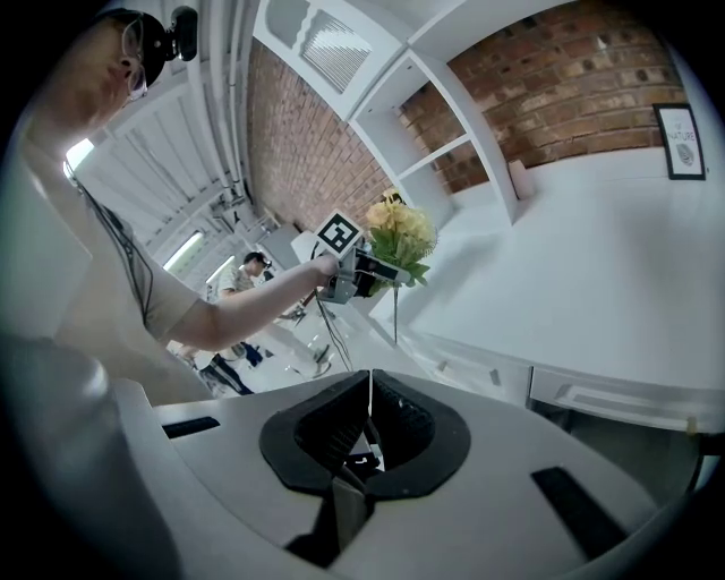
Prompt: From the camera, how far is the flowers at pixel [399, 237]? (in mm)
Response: Roughly 302 millimeters

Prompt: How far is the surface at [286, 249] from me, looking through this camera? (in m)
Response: Roughly 2.068 meters

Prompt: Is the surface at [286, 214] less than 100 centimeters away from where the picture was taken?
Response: No

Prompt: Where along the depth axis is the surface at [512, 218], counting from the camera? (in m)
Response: Roughly 0.356 meters

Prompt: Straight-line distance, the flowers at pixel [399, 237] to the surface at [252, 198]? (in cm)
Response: Roughly 355.7 centimeters

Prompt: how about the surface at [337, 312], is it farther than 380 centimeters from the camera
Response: No

